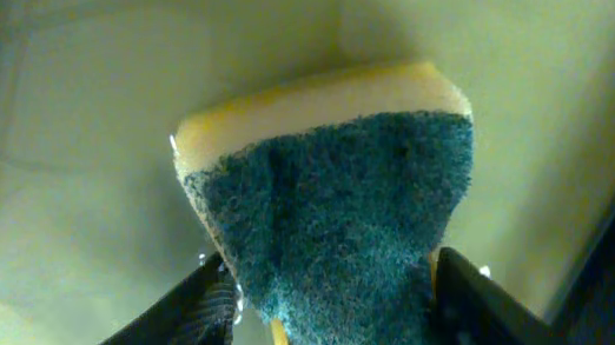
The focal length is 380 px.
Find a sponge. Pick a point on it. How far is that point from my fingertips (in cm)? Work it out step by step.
Where the fingertips would meet: pixel (333, 270), depth ≈ 9.5 cm
Sponge: pixel (322, 165), depth ≈ 6.6 cm
Forward = object depth - fingertip depth = 6.6 - 9.5 = -2.9 cm
Right of the fingertips ≈ -0.2 cm
Down from the fingertips ≈ -2.9 cm
Straight-line distance = sqrt(forward^2 + right^2 + down^2) = sqrt((-2.9)^2 + (-0.2)^2 + (-2.9)^2) = 4.1 cm
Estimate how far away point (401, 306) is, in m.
0.079
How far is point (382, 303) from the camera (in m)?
0.078
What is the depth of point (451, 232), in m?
0.105
